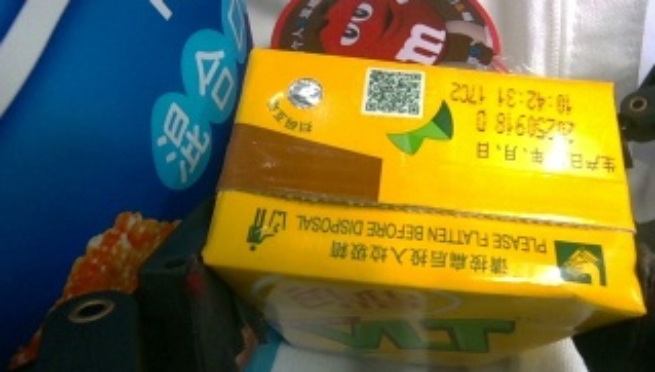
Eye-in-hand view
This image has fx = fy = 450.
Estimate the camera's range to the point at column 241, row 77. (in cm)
8.9 centimetres, roughly.
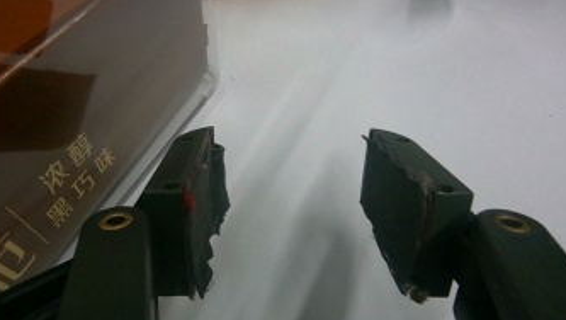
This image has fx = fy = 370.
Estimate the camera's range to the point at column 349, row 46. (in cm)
17.0 centimetres, roughly.
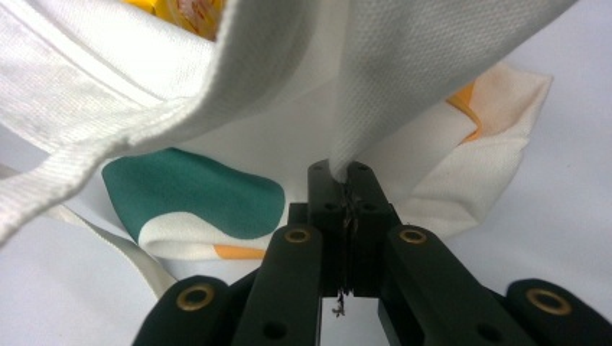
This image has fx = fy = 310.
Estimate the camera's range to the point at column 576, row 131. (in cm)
17.5 centimetres, roughly.
